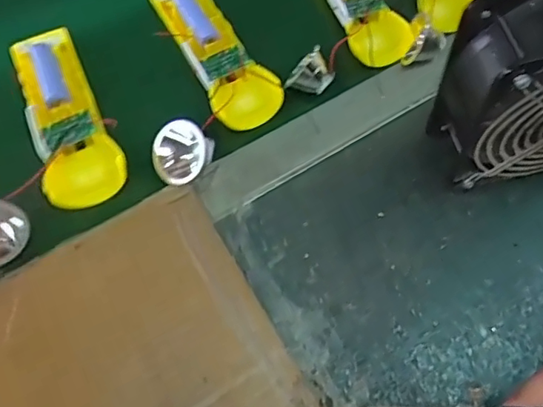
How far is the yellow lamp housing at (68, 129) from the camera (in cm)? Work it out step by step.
Edge pixels: (38, 35), (95, 206)
True size: about 13.4 cm
Apparent size = sqrt((95 - 38)^2 + (206 - 35)^2) = 180 px
Focal length: about 540 px
Distance from the camera = focal length * true size / apparent size = 540 * 13.4 / 180 = 40.2 cm
